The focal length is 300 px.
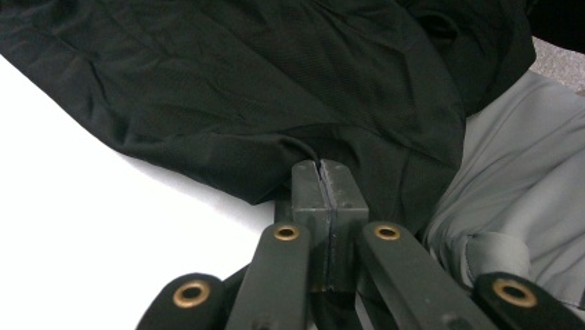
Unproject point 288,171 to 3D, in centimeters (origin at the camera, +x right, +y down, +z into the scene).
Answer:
(-0.2, 0.3, 11.8)

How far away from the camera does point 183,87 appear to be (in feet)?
0.53

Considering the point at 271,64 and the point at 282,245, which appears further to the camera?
the point at 271,64

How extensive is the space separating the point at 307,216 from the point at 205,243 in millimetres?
69

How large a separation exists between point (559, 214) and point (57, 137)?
0.27m

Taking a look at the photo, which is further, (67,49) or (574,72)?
(574,72)

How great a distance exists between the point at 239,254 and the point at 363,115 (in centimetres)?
9.5

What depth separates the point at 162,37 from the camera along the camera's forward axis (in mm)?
173

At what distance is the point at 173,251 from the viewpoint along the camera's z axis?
0.13 meters

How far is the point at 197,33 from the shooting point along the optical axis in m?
0.18

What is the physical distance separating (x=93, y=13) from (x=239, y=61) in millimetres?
92

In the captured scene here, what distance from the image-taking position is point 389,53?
0.544ft

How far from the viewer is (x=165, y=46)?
0.17 meters

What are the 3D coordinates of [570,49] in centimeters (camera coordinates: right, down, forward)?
(98.8, -41.3, 105.9)

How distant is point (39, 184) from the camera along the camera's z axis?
0.13 meters

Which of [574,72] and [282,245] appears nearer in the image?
[282,245]

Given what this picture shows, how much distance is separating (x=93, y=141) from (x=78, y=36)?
0.228 ft

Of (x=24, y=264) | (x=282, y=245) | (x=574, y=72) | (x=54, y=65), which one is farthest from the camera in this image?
(x=574, y=72)

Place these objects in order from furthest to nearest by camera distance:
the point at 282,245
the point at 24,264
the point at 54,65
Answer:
1. the point at 54,65
2. the point at 24,264
3. the point at 282,245

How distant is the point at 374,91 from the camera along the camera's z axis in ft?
0.53

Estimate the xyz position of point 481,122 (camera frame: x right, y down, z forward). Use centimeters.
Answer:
(15.2, -3.4, 23.8)

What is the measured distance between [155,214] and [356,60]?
0.13 m

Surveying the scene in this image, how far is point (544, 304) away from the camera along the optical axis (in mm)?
51
